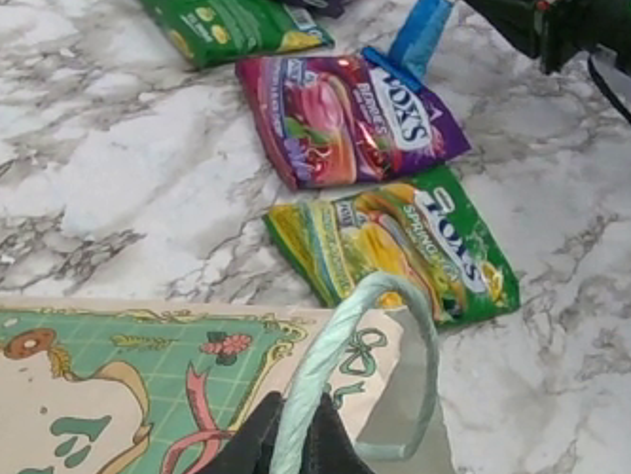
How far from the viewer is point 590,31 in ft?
1.912

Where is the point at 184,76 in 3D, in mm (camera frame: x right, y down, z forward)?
(-108, -131, 633)

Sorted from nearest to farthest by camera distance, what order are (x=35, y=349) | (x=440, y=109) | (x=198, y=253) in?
(x=35, y=349)
(x=198, y=253)
(x=440, y=109)

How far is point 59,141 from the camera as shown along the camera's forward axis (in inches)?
21.84

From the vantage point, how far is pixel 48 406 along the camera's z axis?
24.7 centimetres

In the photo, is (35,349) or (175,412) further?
(35,349)

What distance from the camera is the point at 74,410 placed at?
0.241 meters

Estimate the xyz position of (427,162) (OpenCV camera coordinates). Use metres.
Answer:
(0.091, -0.060, 0.614)

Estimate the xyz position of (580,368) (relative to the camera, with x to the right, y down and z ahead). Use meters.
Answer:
(0.206, 0.102, 0.564)

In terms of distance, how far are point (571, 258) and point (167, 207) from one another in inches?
13.43

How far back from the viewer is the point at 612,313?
24.00 inches

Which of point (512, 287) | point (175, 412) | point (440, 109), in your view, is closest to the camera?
point (175, 412)

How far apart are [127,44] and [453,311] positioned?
34.7 cm

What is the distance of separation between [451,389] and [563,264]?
179 millimetres

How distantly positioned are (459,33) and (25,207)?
0.483 m

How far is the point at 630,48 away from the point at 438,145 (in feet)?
0.520

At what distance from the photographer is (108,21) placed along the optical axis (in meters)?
0.648

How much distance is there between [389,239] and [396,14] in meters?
0.324

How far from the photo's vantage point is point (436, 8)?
2.078 ft

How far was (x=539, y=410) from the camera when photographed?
0.530 m

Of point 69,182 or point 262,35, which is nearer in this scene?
point 69,182

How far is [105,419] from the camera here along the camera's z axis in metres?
0.233
